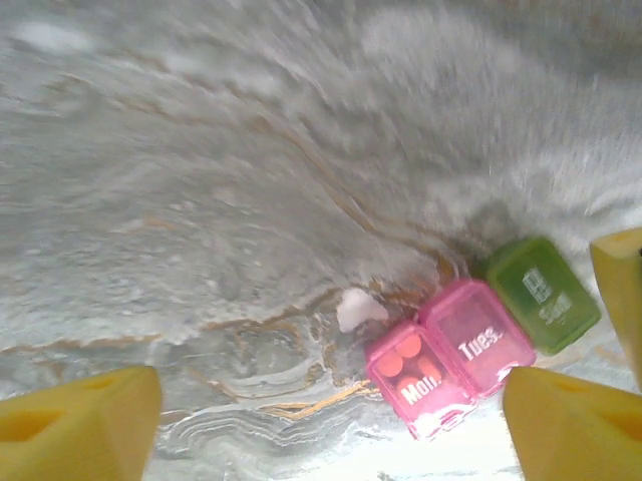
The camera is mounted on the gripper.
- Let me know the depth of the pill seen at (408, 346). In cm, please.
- 14.9cm, roughly.
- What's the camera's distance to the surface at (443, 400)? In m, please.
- Depth: 0.150m.
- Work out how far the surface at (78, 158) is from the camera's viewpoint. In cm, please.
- 17.1cm from the camera.
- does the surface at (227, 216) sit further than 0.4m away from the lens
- no
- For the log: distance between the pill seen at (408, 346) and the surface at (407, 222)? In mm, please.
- ~53mm
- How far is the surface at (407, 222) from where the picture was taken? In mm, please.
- I'd estimate 172mm.
